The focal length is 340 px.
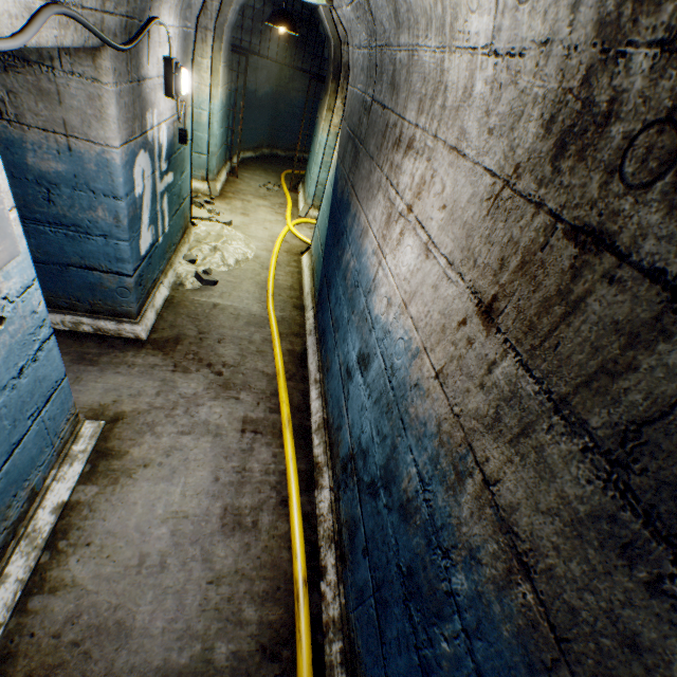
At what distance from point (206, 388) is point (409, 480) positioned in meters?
2.09

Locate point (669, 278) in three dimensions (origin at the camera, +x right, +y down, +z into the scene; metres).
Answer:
(0.59, -0.11, 0.61)

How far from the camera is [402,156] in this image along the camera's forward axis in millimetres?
1989

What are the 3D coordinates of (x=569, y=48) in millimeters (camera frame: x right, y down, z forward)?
(542, -681, 793)

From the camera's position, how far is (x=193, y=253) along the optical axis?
4.38 metres

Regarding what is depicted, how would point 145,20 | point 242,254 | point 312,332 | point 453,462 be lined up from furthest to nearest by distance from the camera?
point 242,254
point 312,332
point 145,20
point 453,462

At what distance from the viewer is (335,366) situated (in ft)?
9.09

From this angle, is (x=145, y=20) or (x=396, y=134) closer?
(x=396, y=134)

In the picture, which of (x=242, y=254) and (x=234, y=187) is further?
(x=234, y=187)

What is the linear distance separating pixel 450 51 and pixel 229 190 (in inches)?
237

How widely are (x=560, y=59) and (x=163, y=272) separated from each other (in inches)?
149

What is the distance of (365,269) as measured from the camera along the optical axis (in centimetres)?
238

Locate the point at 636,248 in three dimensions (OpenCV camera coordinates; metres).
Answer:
(0.58, -0.18, 0.66)

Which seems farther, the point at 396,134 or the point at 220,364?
the point at 220,364

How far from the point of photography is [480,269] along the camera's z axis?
115cm

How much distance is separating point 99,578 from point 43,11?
259cm

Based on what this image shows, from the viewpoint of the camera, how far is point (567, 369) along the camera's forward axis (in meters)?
0.79

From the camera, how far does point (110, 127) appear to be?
213cm

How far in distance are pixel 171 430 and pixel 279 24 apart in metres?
4.78

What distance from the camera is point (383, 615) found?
1.45 m

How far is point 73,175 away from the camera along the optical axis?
89.5 inches

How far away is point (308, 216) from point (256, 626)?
621 cm

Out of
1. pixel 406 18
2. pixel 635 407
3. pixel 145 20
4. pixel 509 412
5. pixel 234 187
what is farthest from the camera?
pixel 234 187
